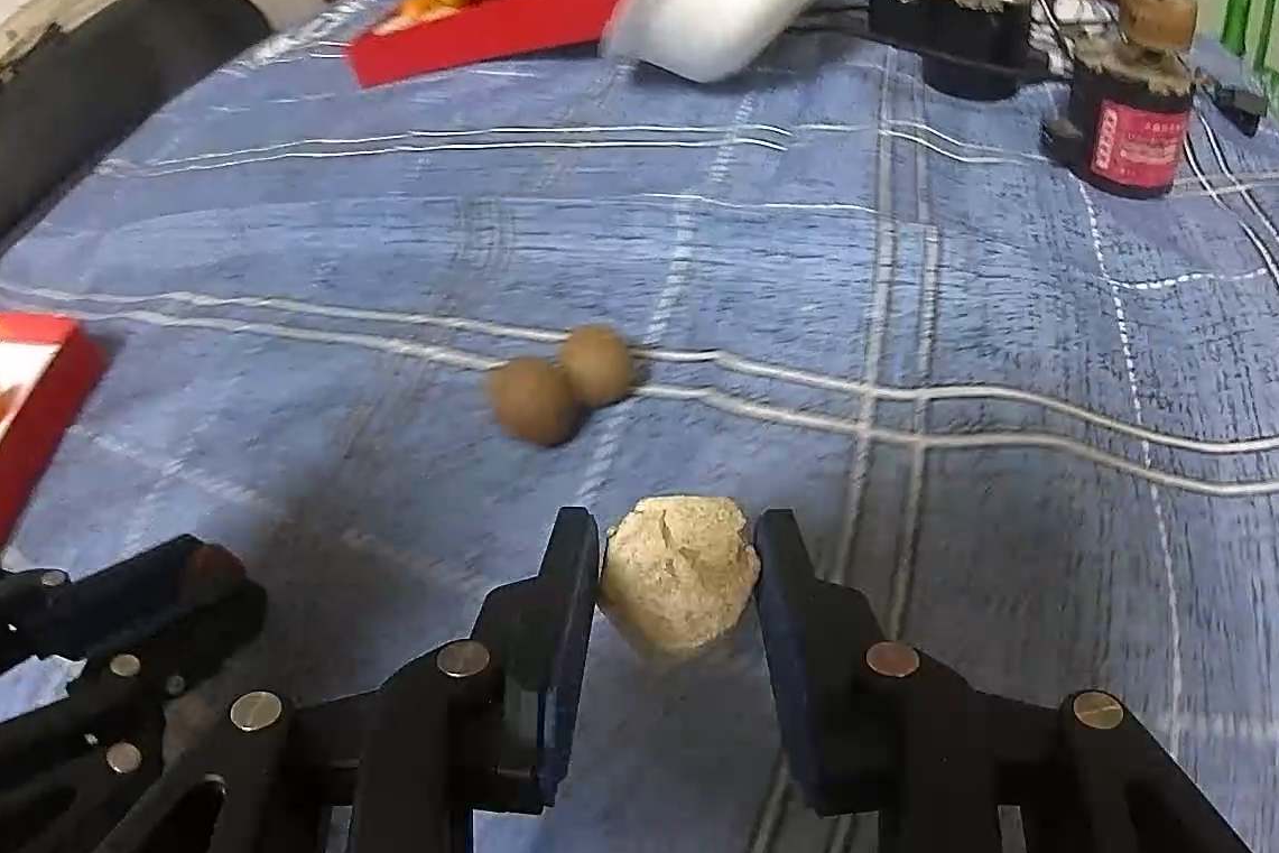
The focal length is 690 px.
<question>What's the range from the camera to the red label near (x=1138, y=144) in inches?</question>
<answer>approx. 8.8 inches</answer>
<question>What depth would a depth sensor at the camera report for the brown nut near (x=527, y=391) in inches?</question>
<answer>approx. 7.2 inches</answer>
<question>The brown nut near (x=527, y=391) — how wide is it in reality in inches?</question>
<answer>approx. 0.9 inches</answer>
